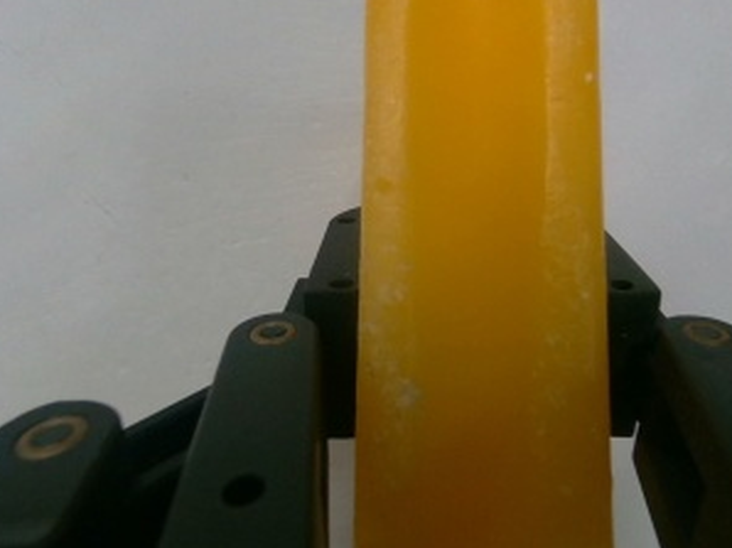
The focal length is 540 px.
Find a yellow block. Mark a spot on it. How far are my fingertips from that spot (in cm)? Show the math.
Where the fingertips would meet: pixel (448, 240), depth ≈ 10.8 cm
Yellow block: pixel (485, 401), depth ≈ 7.0 cm
Forward = object depth − fingertip depth = 7.0 − 10.8 = -3.8 cm
Right of the fingertips ≈ 0.3 cm
Down from the fingertips ≈ 2.3 cm
Total distance = √(forward² + right² + down²) = √((-3.8)² + 0.3² + 2.3²) = 4.5 cm
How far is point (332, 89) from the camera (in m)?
0.14
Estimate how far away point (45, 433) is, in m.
0.06
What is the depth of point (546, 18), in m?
0.08
